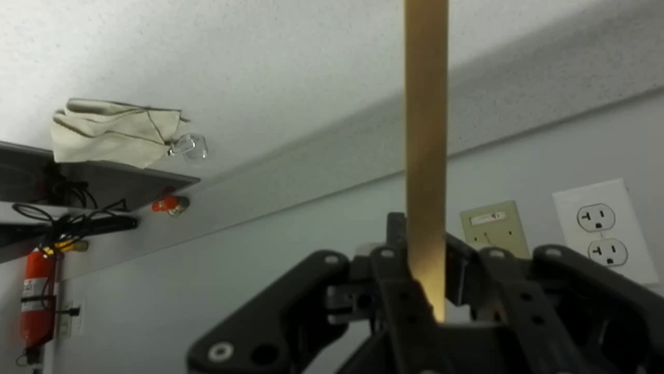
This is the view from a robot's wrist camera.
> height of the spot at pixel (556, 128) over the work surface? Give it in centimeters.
11
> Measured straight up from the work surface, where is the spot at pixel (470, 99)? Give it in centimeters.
4
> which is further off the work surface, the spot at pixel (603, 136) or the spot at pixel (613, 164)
spot at pixel (613, 164)
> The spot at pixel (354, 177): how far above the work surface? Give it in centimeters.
9
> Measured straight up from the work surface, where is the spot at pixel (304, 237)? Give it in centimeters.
16
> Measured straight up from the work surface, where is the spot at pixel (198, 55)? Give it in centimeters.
0
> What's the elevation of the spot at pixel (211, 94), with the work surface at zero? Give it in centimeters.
0
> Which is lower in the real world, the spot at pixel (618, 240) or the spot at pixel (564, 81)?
spot at pixel (564, 81)
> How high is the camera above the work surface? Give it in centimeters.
27
